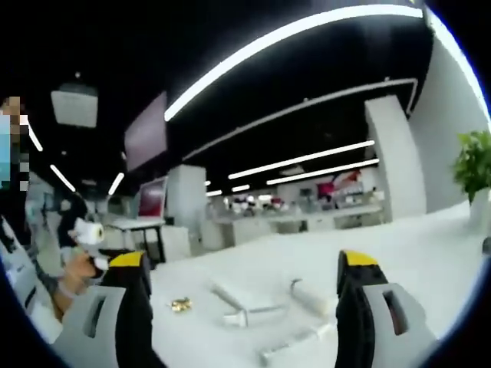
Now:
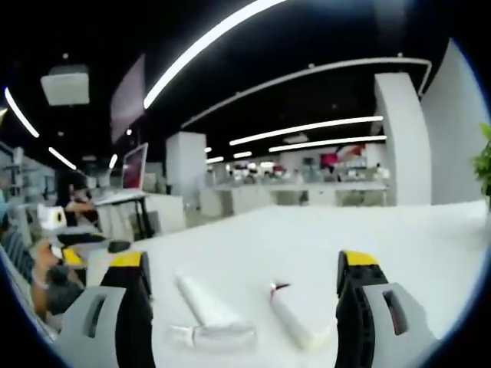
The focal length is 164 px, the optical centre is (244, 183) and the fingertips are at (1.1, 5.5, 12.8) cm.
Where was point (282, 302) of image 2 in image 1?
[300, 289]
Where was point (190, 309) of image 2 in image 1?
[227, 302]
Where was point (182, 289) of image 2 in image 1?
[217, 291]
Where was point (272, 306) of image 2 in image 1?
[292, 294]
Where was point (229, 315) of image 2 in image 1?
[261, 302]
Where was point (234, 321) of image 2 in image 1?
[265, 305]
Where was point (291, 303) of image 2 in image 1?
[307, 287]
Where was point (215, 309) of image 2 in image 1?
[249, 299]
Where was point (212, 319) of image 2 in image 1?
[249, 305]
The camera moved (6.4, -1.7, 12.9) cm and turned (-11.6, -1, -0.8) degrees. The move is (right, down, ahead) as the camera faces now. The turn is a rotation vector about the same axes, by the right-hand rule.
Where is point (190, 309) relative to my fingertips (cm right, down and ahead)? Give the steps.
In image 1: (227, 302)
Lens distortion: too large to triangulate
Estimated depth: about 21.8 cm
Right of the camera: about -9.7 cm
Down from the camera: about 22.7 cm
From the fingertips = (right, down, depth) - fingertips = (-9.7, 22.7, 21.8) - (1.1, 5.5, 12.8) = (-10.8, 17.2, 9.0) cm
If I closed now, would that point be between the fingertips? no
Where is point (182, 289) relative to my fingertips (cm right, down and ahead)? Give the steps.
In image 1: (217, 291)
Lens distortion: too large to triangulate
Estimated depth: about 26.6 cm
Right of the camera: about -12.8 cm
Down from the camera: about 21.7 cm
From the fingertips = (right, down, depth) - fingertips = (-12.8, 21.7, 26.6) - (1.1, 5.5, 12.8) = (-13.9, 16.2, 13.8) cm
If I closed now, would that point be between the fingertips? no
